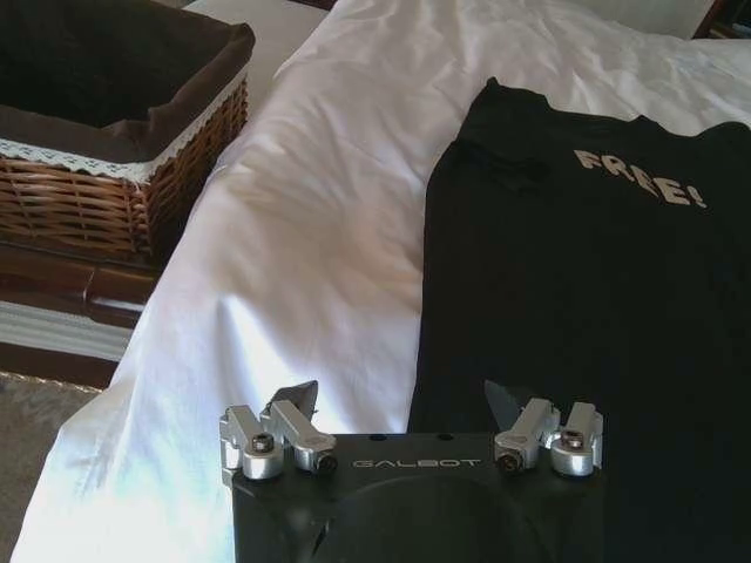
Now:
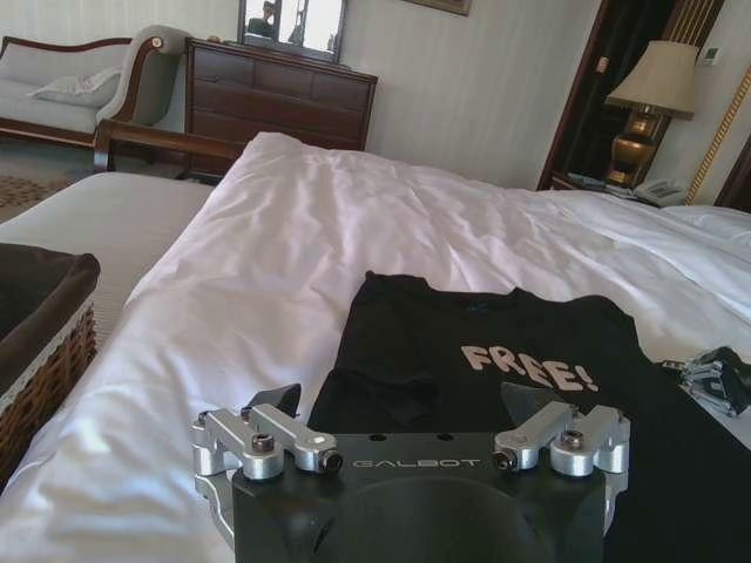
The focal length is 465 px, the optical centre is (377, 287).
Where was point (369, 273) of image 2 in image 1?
[491, 80]
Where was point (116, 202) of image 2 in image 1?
[241, 17]
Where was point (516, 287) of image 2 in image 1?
[641, 116]
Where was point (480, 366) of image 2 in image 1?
[590, 166]
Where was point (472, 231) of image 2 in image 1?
[601, 65]
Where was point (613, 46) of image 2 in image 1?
out of view
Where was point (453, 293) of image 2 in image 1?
[572, 114]
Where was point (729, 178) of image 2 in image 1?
out of view
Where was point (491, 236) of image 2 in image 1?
[622, 70]
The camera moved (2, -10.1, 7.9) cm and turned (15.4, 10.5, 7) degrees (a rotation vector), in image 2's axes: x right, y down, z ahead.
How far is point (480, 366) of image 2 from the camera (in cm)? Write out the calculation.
Match in image 1: (590, 166)
Lens distortion: small
Without the rotation = (590, 166) rotated by (-15.4, -10.5, -7) degrees = (481, 279)
Parallax in y = 279 − 366 = -87 px
Pixels from centre = 279 − 287 = -8 px
Depth = (focal length × move down − pixels from centre × move ahead) ÷ parallax = (465 × (-10.1) − (-8) × 7.9) ÷ (-87) = (-4696.5 − (-63.2)) ÷ (-87) = -4633.3 ÷ (-87) = 53.3 cm
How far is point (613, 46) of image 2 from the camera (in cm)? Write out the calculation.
Match in image 1: out of view, so can't triangulate
Depth by eye ≈ 332.9 cm
